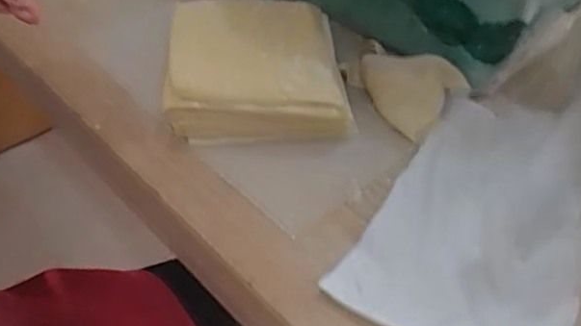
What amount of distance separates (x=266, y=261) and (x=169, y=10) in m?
0.219

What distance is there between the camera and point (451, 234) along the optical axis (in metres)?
0.279

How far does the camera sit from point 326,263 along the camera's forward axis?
0.884 ft

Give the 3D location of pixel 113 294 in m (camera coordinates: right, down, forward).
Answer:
(-0.159, 0.118, 0.503)

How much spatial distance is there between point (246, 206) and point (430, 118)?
0.117 meters

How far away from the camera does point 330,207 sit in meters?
0.289

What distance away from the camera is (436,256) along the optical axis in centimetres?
27.3

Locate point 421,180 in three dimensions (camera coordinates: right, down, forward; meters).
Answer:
(0.066, 0.009, 0.302)

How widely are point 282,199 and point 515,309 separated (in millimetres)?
113

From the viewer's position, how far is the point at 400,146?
320 millimetres

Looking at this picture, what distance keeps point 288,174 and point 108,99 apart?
11.7cm

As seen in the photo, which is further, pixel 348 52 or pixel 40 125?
pixel 40 125

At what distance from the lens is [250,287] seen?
0.257 metres

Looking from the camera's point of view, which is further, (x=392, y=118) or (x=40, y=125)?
(x=40, y=125)

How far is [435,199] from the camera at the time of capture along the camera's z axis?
293mm

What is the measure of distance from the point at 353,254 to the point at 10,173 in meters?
1.114

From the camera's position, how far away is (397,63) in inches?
13.10

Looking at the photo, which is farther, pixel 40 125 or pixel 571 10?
pixel 40 125

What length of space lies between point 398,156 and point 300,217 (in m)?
0.069

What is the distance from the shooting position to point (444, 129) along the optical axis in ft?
1.084

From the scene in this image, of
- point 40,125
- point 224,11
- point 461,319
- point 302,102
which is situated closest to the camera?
point 461,319

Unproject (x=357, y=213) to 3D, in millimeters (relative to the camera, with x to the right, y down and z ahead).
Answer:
(33, 25, 289)

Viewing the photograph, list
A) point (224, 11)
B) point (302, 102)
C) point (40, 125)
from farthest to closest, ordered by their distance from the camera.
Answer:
point (40, 125), point (224, 11), point (302, 102)
